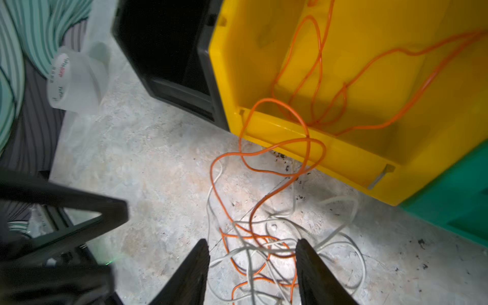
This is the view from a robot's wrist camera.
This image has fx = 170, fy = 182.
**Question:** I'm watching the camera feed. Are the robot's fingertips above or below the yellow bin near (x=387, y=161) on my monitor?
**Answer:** below

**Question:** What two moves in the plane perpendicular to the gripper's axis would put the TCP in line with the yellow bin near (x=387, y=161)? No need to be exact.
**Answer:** right: 7 centimetres and up: 4 centimetres

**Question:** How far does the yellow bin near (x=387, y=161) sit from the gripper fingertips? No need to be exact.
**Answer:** roughly 8 centimetres

